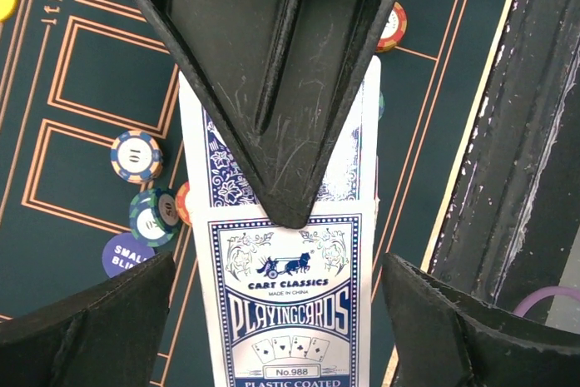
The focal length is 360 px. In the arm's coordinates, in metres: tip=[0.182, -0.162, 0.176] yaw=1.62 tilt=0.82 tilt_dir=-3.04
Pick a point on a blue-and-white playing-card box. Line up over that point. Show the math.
Blue-and-white playing-card box: at (287, 276)
Where the gripper would land: (277, 261)
Gap right in the image ≈ 0.005 m
Gap up in the image ≈ -0.002 m
Image right, in the arm's axes = (cos(yaw), sin(yaw)) = (cos(1.62), sin(1.62)) = (-0.049, 0.999)
Image up, in the arm's axes = (-sin(yaw), cos(yaw)) = (-0.999, -0.049)
Move = gap right * image right + gap up * image up = 0.005 * (-0.049, 0.999) + (-0.002) * (-0.999, -0.049) = (0.002, 0.005) m
Target = tip + move = (0.182, -0.162) + (0.002, 0.005) = (0.184, -0.157) m
Length of the move = sqrt(0.002^2 + 0.005^2) = 0.005 m
Lined up before the move (within 0.02 m)? 0.005 < 0.02, so yes
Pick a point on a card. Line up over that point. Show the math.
Card: at (319, 344)
Where the gripper would land: (277, 261)
Gap right in the image ≈ 0.017 m
Gap up in the image ≈ -0.030 m
Image right, in the arm's axes = (cos(yaw), sin(yaw)) = (cos(1.62), sin(1.62)) = (-0.049, 0.999)
Image up, in the arm's axes = (-sin(yaw), cos(yaw)) = (-0.999, -0.049)
Move = gap right * image right + gap up * image up = 0.017 * (-0.049, 0.999) + (-0.030) * (-0.999, -0.049) = (0.029, 0.018) m
Target = tip + move = (0.182, -0.162) + (0.029, 0.018) = (0.211, -0.144) m
Length of the move = sqrt(0.029^2 + 0.018^2) = 0.034 m
Lined up before the move (within 0.02 m)? 0.034 >= 0.02, so no
